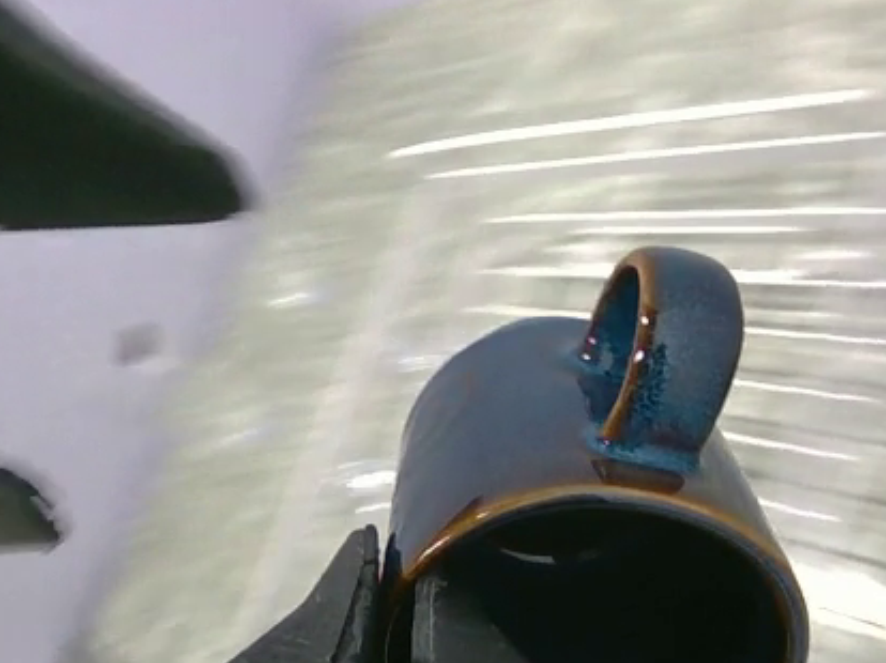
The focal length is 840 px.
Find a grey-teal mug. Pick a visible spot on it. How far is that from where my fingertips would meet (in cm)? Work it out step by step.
Where the fingertips would meet: at (401, 553), depth ≈ 14.9 cm
Grey-teal mug: at (570, 480), depth ≈ 11.4 cm
Forward = object depth - fingertip depth = 11.4 - 14.9 = -3.5 cm
Right of the fingertips ≈ 2.4 cm
Down from the fingertips ≈ -1.4 cm
Total distance = √(forward² + right² + down²) = √((-3.5)² + 2.4² + (-1.4)²) = 4.5 cm
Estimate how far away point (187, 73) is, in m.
0.83
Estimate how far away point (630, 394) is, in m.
0.12
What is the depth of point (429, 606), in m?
0.10
